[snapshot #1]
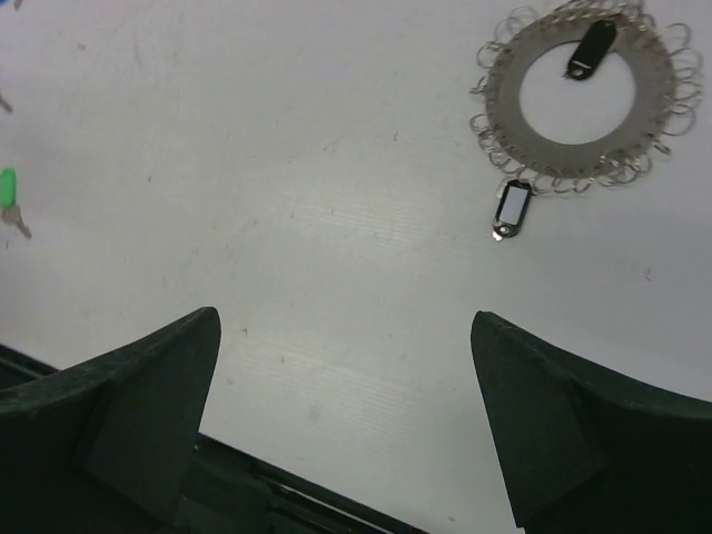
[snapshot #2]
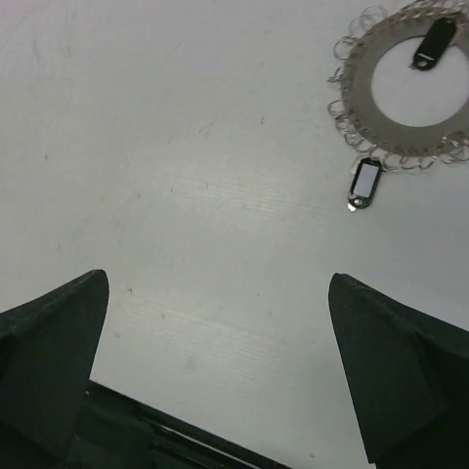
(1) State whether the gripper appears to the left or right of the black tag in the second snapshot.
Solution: left
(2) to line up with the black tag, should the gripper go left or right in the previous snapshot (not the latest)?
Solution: right
